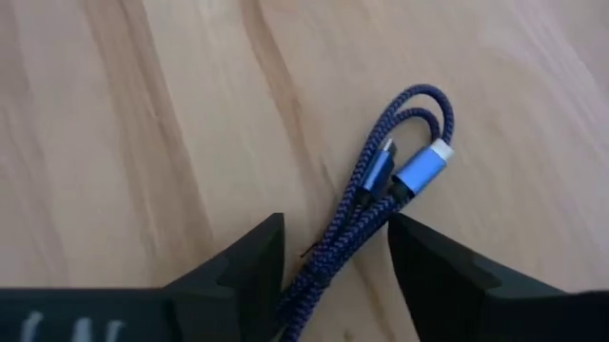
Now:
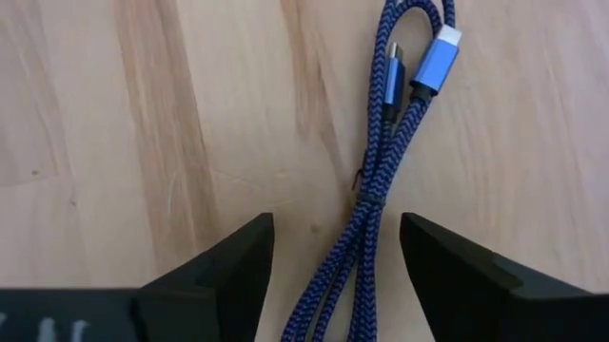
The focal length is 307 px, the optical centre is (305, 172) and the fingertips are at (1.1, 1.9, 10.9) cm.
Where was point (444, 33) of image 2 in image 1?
[437, 144]
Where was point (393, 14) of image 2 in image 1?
[389, 121]
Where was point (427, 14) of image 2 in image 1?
[428, 122]
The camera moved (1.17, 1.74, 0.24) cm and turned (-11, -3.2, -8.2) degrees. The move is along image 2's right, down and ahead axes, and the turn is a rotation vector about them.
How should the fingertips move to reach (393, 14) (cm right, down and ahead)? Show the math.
Same point in image 1: (389, 121)
Lens distortion: small
Without the rotation = (389, 121) rotated by (11, 3.2, 8.2) degrees = (424, 71)
Disparity in y = 71 - 14 = 57 px
Pixels from centre = 71 - 172 = -101 px
Depth = (focal length · move down - pixels from centre · move ahead) / disparity = (307 · 1.74 - (-101) · 0.24) / 57 = (534.18 - (-24.24)) / 57 = 558.42 / 57 = 9.8 cm
Right of the camera = (x - centre x) · depth / focal length = (393 - 305) · 9.8 / 307 = 2.8 cm
Down from the camera = (y - centre y) · depth / focal length = (14 - 172) · 9.8 / 307 = -5.0 cm
From the fingertips = (right, down, depth) - fingertips = (2.8, -5.0, 9.8) - (1.1, 1.9, 10.9) = (1.7, -6.9, -1.1) cm
Is that point where the fingertips would close? no
